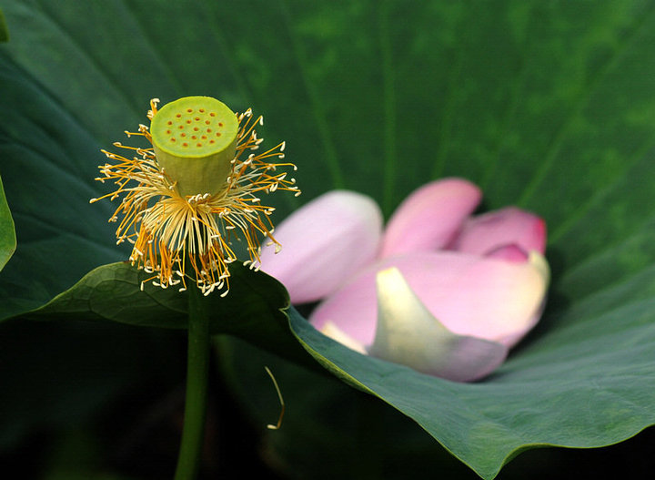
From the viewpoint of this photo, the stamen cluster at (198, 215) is 42 centimetres away.
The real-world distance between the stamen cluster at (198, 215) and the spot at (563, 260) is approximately 27 centimetres.
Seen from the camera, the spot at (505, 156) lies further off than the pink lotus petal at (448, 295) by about 10 centimetres.
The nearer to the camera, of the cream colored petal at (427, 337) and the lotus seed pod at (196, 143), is the lotus seed pod.
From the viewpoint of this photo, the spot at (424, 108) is 69 centimetres away.
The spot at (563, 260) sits 63 centimetres from the camera.
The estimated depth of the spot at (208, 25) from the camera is 66 centimetres.
